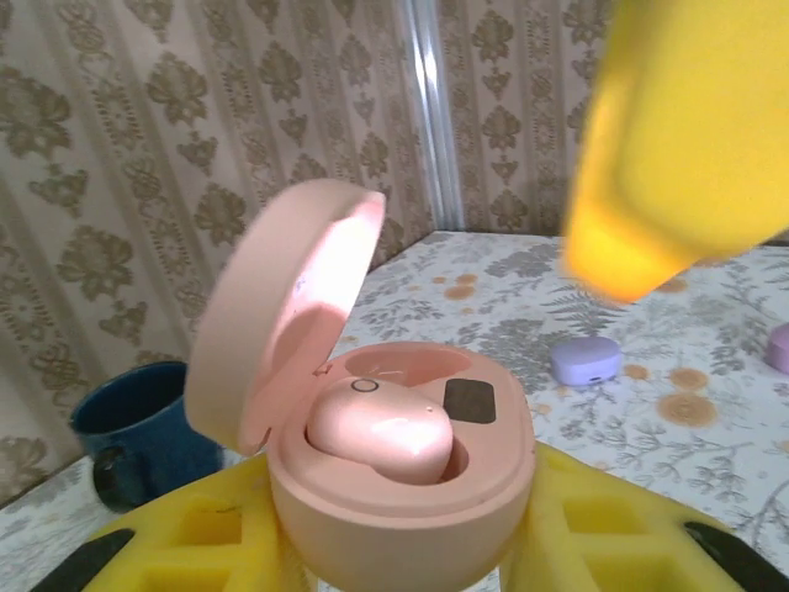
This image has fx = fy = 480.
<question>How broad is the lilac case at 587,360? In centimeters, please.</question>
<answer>About 5.8cm</answer>
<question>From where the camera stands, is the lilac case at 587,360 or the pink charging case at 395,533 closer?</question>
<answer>The pink charging case</answer>
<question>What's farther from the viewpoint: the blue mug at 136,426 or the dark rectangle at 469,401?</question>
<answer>The blue mug</answer>
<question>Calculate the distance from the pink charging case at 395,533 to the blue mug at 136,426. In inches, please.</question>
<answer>About 12.9in</answer>
